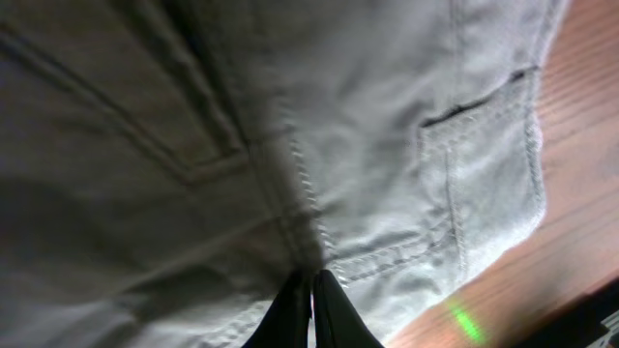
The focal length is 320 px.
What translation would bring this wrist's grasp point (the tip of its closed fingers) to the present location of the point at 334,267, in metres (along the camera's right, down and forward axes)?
(0.008, -0.005, 0.001)

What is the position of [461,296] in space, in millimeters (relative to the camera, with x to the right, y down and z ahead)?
(99, 80, 206)

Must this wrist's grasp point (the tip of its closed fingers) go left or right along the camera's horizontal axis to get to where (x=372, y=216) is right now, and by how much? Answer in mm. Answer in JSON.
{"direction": "right", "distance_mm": 19}

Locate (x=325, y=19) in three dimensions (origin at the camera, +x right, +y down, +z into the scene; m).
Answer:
(0.003, -0.032, 0.064)

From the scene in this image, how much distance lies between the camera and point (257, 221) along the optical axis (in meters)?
0.083

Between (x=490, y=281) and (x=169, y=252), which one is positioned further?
(x=490, y=281)

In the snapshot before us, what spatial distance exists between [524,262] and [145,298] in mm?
238

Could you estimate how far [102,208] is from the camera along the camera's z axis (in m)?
0.069

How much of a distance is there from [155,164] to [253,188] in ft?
0.075

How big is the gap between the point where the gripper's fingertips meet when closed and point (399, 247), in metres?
0.031

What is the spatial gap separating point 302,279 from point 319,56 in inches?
2.42

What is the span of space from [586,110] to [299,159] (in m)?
0.173

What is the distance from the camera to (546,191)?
18.5cm

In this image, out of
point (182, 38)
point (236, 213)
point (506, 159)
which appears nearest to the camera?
point (182, 38)

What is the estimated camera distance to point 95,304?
73mm

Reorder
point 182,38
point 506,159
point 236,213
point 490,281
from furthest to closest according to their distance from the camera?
point 490,281
point 506,159
point 236,213
point 182,38

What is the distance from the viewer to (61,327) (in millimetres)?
73

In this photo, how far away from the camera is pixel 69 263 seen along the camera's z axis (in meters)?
0.068

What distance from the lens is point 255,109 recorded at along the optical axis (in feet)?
0.227

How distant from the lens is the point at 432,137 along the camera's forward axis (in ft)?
0.287

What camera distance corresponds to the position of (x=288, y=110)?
0.234 ft

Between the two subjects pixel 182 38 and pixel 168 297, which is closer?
pixel 182 38

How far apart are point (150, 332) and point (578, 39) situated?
196 millimetres

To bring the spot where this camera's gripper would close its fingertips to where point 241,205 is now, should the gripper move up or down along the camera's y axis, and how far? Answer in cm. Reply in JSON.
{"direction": "up", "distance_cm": 2.6}

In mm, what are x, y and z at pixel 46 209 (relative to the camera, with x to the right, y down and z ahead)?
(-55, 7, 64)
